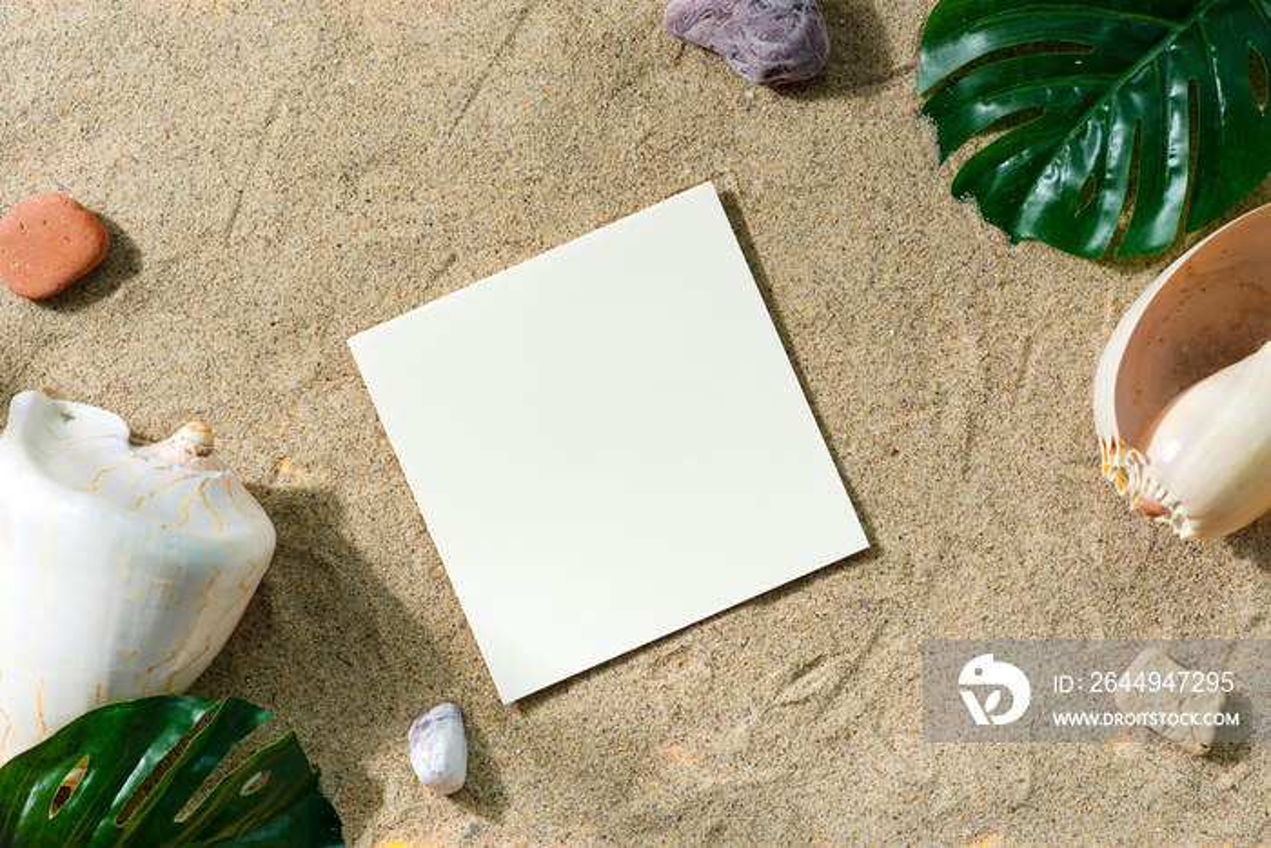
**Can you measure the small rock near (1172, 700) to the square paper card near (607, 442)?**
Approximately 20.5 cm.

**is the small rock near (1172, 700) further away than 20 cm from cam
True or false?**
True

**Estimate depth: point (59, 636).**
It's roughly 38.6 cm from the lens.

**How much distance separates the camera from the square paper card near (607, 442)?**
42.2 cm, roughly.

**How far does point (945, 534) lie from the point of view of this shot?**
Close to 42.0 cm.

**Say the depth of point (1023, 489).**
Approximately 42.0 cm.

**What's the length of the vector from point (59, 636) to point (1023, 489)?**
That's roughly 31.2 cm.

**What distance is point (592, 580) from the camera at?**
42.2 cm from the camera.

